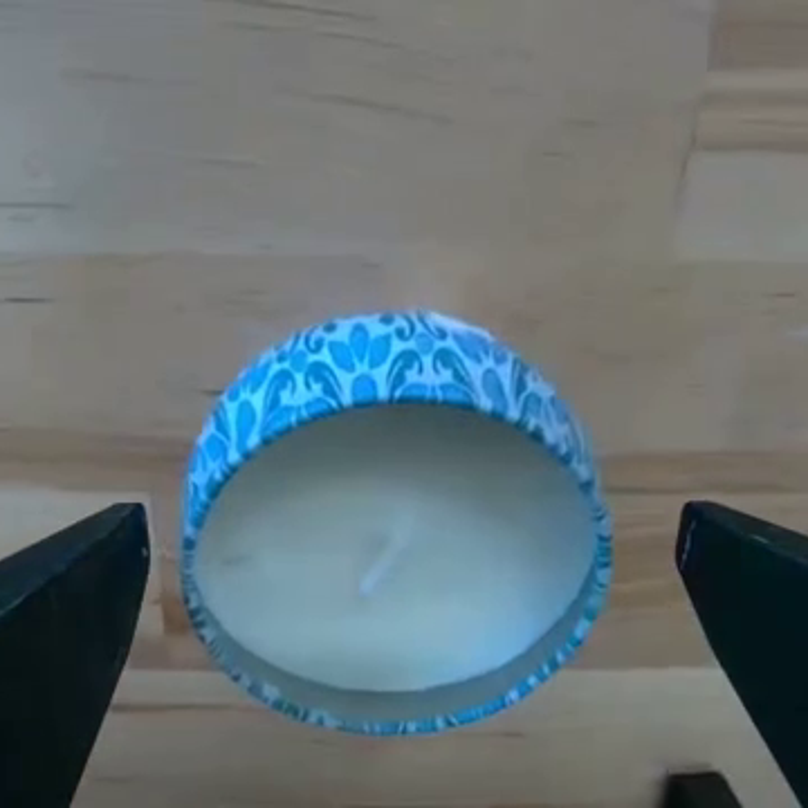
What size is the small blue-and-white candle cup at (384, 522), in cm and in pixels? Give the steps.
Physical size ≈ 5.9 cm
Edges: (185, 522), (609, 522)
Apparent size = 609 - 185 = 424 px
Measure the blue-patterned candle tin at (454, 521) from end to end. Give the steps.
Physical size ≈ 5.9 cm
Edges: (185, 521), (609, 521)
Apparent size = 609 - 185 = 424 px
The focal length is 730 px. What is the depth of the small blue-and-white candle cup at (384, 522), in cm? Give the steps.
Distance from the camera = focal length · physical size / apparent size = 730 · 5.9 / 424 = 10.2 cm
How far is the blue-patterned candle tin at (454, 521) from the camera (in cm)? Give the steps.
Distance from the camera = focal length · physical size / apparent size = 730 · 5.9 / 424 = 10.2 cm
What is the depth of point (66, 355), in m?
0.124
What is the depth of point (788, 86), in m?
0.109
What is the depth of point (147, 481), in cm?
13.5
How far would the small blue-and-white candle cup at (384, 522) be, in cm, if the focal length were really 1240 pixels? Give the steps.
Distance from the camera = focal length · physical size / apparent size = 1240 · 5.9 / 424 = 17.3 cm
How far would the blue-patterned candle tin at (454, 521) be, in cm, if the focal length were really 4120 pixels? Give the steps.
Distance from the camera = focal length · physical size / apparent size = 4120 · 5.9 / 424 = 57.3 cm
